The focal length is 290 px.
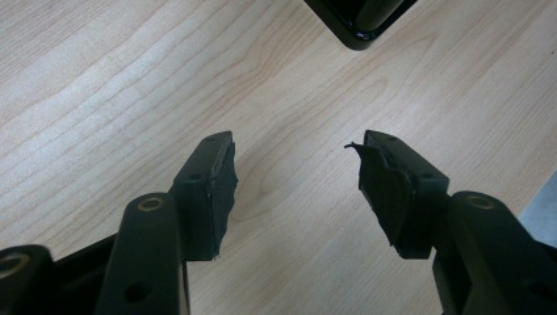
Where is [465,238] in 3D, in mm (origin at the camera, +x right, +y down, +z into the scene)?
(41, 18, 62)

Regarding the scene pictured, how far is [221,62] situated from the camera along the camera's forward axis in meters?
0.162

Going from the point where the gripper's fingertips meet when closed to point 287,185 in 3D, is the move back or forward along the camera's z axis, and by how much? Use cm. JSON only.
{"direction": "forward", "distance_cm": 5.5}

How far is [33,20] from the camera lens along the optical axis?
0.484 ft

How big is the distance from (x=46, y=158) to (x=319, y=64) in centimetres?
15.6

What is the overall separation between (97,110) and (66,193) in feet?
0.148

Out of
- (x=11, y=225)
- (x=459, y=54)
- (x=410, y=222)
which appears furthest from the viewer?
(x=459, y=54)

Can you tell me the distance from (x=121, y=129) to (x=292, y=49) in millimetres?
106

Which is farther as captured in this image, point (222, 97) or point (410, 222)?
point (222, 97)

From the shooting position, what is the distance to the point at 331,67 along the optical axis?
0.568ft

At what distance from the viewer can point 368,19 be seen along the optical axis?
6.15 inches

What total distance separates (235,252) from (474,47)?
20.5cm

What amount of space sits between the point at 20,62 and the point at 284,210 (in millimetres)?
157

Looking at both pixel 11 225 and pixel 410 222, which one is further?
pixel 11 225

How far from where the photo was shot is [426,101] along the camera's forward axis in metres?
0.182

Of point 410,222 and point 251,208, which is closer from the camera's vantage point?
point 410,222

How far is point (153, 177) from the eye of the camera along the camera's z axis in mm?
151

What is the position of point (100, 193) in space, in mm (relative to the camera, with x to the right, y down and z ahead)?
(-92, 19, 147)

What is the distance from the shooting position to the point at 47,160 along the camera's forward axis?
144 mm

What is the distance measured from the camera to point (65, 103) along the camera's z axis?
147 millimetres

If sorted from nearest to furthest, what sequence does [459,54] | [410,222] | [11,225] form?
1. [410,222]
2. [11,225]
3. [459,54]

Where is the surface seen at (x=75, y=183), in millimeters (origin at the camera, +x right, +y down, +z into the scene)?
(-104, 13, 145)

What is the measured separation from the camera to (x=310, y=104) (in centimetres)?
16.9

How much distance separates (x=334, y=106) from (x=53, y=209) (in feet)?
0.525

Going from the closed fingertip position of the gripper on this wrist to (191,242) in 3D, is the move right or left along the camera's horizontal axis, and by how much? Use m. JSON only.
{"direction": "left", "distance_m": 0.029}

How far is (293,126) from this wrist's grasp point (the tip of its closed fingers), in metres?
0.060

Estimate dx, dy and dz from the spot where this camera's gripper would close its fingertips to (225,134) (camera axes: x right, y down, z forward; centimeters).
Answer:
(-2.5, -0.4, 0.2)
